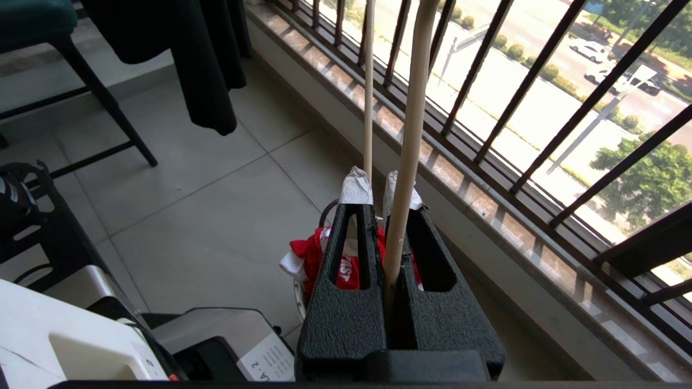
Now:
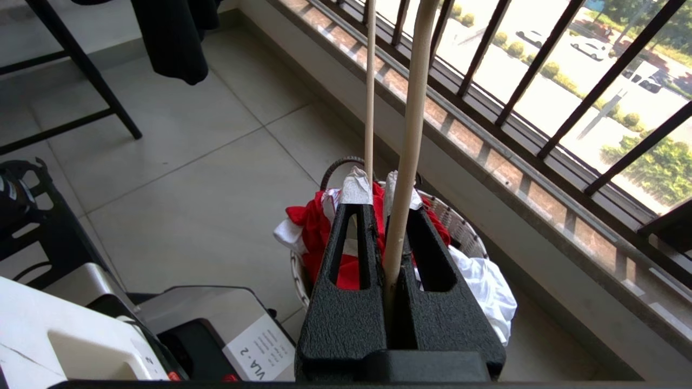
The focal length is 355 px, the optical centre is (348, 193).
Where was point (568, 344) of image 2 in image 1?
[540, 355]
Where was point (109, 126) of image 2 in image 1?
[128, 155]
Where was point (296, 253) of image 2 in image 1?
[298, 280]
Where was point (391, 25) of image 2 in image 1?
[384, 65]
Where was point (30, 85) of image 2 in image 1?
[55, 115]
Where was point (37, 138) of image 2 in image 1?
[65, 170]
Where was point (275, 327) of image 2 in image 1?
[281, 344]
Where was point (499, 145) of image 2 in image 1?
[478, 179]
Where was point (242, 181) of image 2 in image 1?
[249, 206]
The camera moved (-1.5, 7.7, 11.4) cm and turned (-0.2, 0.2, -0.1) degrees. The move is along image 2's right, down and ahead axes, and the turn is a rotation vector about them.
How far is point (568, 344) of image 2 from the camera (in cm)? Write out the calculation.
In image 1: (540, 355)
Lens distortion: small
Corrected for the turn = (540, 355) rotated by (0.2, -0.2, 0.1) degrees = (538, 354)
Parallax in x = 538 - 568 = -30 px
Pixels from centre = 538 - 348 = 190 px
Depth = (focal length * move right - pixels from centre * move ahead) / parallax = (355 * (-1.5) - 190 * 11.4) / (-30) = (-532.5 - 2166) / (-30) = -2698.5 / (-30) = 90.0 cm
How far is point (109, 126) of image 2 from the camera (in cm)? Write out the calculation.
In image 1: (128, 155)
Lens distortion: small
Corrected for the turn = (128, 155) rotated by (0.2, -0.2, 0.1) degrees = (126, 153)
Parallax in y = 153 - 126 = 27 px
Pixels from centre = 153 - 193 = -40 px
Depth = (focal length * move down - pixels from centre * move ahead) / parallax = (355 * 7.7 - (-40) * 11.4) / 27 = (2733.5 - (-456)) / 27 = 3189.5 / 27 = 118.1 cm
